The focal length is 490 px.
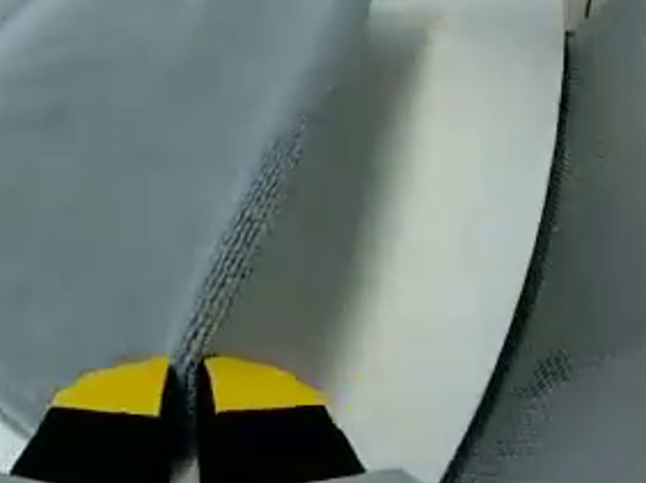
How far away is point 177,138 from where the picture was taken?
23.1cm

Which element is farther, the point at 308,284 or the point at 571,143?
the point at 571,143

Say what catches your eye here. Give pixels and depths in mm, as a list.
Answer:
- grey towel [85, 131]: 232 mm

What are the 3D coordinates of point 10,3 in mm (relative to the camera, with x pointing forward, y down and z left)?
(307, -193, 256)

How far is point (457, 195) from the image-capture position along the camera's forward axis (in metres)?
0.244

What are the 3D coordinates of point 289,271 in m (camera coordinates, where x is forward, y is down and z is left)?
(0.218, 0.013, 0.015)

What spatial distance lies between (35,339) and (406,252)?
168 millimetres

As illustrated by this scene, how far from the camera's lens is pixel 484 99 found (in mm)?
279

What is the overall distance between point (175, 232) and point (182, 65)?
0.375ft

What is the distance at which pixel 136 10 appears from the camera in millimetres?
294

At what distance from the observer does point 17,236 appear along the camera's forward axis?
198mm

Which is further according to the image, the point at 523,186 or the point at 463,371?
the point at 523,186

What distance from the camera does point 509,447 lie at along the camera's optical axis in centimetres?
17.1

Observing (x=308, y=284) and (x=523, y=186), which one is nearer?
(x=308, y=284)

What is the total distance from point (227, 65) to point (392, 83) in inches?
3.93

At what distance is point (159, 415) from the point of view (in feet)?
0.283

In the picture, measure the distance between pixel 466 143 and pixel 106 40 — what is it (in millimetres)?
235

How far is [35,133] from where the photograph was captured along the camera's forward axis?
0.231 meters
